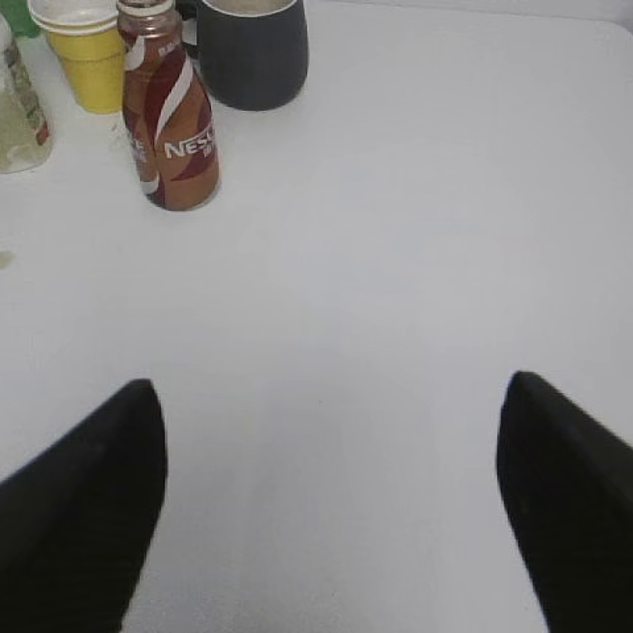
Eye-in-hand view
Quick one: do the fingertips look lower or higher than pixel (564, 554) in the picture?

higher

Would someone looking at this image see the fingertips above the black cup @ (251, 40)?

no

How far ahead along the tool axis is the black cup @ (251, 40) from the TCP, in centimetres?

41.3

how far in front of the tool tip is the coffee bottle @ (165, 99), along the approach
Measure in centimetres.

31.2

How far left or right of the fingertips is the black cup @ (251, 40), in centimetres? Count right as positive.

-5.5

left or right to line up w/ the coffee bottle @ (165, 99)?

left

